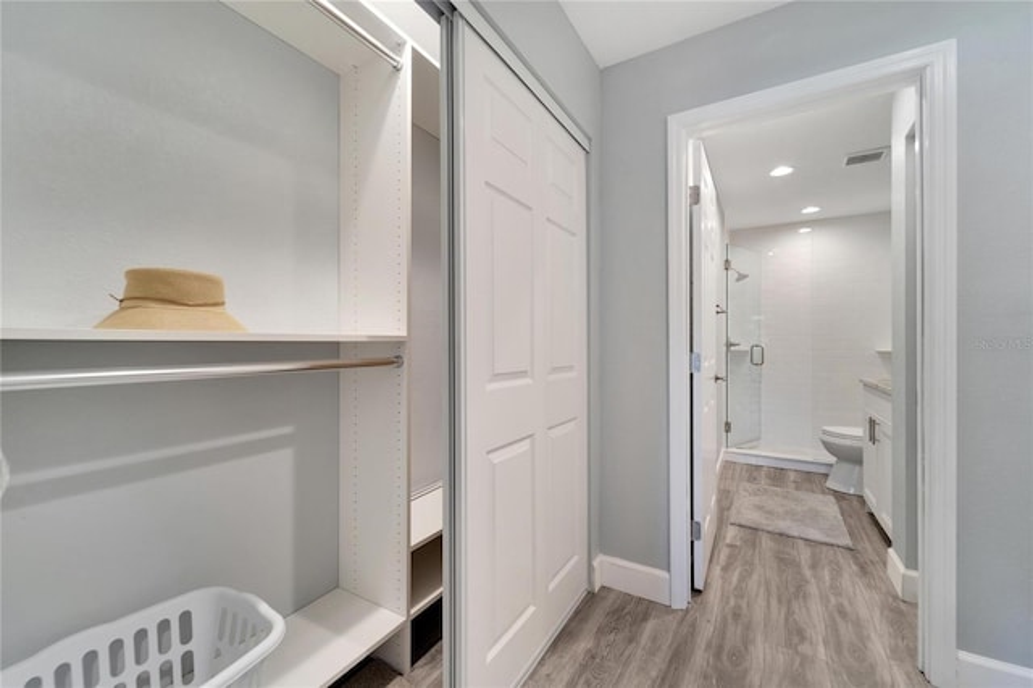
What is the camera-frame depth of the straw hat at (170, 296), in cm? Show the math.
Edges: (96, 326), (245, 329)
True span across the view ≈ 37.3 cm
Span in the image = √((245 − 96)² + (329 − 326)²) = 149 px
Focal length ≈ 420 px
Depth = focal length × true span / span in the image = 420 × 37.3 / 149 = 105.1 cm
